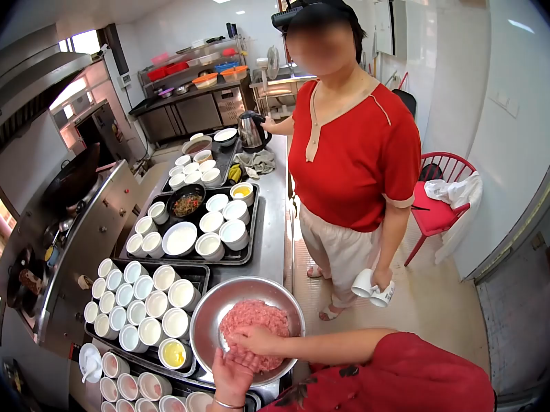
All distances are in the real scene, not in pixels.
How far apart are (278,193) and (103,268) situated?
2.838 ft

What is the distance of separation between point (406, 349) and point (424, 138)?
2.204 meters

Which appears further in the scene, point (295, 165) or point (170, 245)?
point (170, 245)

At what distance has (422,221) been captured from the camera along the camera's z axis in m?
1.067

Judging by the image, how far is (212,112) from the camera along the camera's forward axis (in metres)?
2.494

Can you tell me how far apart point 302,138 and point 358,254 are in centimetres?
42.3

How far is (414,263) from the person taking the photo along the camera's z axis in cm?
123.9

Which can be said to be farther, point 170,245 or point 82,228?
point 82,228

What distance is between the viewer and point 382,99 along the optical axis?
1.236 feet

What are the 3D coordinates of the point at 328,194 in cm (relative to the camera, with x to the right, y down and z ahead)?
(13.8, -2.9, 53.0)

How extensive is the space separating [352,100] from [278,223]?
531 millimetres

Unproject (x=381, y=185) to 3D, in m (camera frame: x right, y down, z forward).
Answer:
(0.269, -0.050, 0.484)

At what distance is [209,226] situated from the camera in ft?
2.512

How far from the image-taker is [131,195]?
1.779 m

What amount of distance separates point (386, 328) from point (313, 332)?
100.5cm

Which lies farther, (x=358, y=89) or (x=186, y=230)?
(x=186, y=230)

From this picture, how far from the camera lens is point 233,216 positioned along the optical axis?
77.0cm

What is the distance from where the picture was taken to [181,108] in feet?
8.241

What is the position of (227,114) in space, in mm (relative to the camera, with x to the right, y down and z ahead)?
(-610, -1182, 2515)

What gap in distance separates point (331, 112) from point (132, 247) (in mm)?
893

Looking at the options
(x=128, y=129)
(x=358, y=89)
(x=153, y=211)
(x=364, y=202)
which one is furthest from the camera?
(x=128, y=129)

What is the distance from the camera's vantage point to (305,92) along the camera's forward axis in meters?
0.566

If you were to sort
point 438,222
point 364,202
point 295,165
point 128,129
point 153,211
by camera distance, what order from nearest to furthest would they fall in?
point 364,202 → point 295,165 → point 153,211 → point 438,222 → point 128,129
